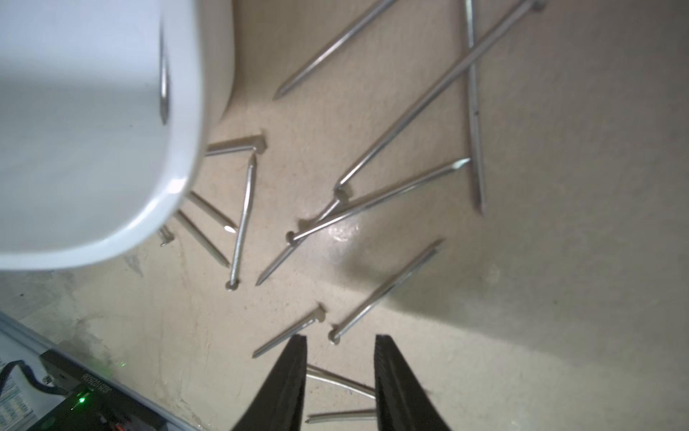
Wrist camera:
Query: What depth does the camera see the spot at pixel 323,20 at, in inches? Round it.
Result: The camera is 3 inches from the spot at pixel 323,20.
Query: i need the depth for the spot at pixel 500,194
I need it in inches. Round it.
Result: 3 inches or so.
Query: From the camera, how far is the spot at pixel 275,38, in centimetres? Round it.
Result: 9 centimetres.
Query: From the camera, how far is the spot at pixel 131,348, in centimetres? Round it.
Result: That's 23 centimetres.
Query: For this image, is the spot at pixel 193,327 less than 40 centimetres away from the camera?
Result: yes
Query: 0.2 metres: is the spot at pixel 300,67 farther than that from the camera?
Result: no
